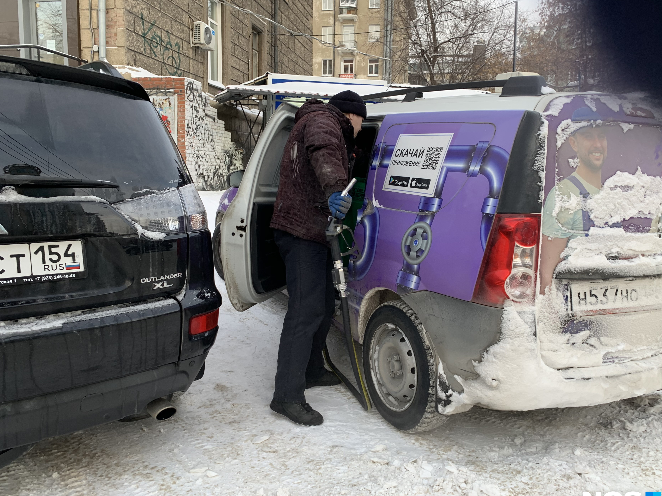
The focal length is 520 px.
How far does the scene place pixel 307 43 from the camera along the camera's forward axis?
26.4 meters

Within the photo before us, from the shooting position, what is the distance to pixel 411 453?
2583 mm

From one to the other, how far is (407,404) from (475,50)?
19.4 m

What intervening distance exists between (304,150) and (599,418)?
2.27 metres

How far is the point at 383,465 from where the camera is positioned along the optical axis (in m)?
2.47

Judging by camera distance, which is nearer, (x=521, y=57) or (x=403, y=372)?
(x=403, y=372)

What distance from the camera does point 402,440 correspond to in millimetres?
2706

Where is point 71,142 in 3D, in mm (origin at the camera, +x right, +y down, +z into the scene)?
(-1009, -410, 2040)

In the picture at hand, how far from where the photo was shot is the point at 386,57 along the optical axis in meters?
19.3

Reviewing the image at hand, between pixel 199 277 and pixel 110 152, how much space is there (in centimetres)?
65

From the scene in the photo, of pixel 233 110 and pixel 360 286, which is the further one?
pixel 233 110

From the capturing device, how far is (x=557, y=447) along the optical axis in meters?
2.64

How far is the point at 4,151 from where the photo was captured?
73.0 inches

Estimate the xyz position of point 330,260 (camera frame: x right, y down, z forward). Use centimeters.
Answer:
(0, 8, 315)

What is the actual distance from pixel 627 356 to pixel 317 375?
71.5 inches

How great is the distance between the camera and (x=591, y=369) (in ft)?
7.60

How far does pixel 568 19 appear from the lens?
2162 mm

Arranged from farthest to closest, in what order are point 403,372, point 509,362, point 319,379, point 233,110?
point 233,110
point 319,379
point 403,372
point 509,362

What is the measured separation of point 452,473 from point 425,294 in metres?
0.83

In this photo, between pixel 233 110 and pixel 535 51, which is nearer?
pixel 535 51

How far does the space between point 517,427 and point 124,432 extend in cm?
213

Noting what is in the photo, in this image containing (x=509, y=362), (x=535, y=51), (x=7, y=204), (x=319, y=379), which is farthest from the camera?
(x=535, y=51)

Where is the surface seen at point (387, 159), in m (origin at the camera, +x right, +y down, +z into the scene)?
(0.32, -0.50, 2.95)
